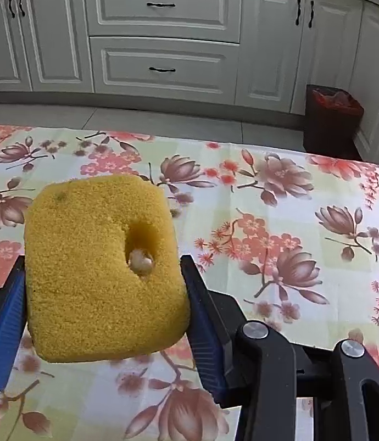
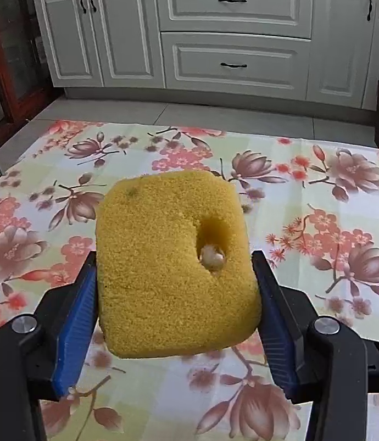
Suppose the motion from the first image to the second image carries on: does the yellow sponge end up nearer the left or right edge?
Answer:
right
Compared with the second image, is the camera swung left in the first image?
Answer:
no
